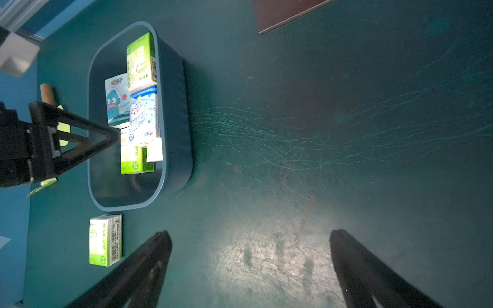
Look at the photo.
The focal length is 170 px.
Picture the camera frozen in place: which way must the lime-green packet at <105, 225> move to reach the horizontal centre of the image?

Right.

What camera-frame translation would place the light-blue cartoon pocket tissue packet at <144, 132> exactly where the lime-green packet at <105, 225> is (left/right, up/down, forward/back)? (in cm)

10.4 cm left, 14.8 cm down, 6.0 cm forward.

